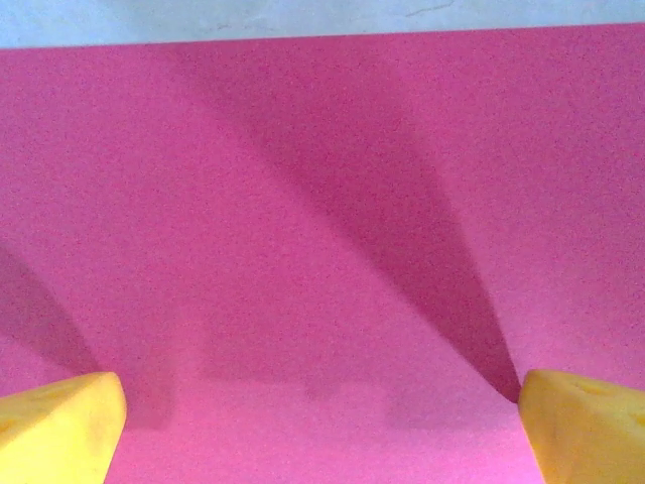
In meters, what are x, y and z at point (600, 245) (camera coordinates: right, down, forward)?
(0.063, 0.000, 0.087)

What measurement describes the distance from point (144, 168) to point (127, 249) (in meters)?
0.02

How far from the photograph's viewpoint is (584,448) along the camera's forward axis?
0.07 metres

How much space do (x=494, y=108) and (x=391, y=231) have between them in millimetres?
34

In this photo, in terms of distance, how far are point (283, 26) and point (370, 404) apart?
8.7 cm

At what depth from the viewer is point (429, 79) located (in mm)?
82

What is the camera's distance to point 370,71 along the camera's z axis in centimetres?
8.2

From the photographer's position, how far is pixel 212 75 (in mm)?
83

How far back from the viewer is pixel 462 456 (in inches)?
3.84

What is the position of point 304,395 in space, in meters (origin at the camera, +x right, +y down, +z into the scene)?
(-0.003, 0.037, 0.096)

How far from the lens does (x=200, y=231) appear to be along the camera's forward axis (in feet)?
0.29

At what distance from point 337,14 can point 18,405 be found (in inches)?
3.90

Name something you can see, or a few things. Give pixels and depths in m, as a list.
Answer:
- paper [323,223]: 0.088 m

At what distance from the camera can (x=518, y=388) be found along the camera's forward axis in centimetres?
9.4

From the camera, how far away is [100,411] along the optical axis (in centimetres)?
8.6
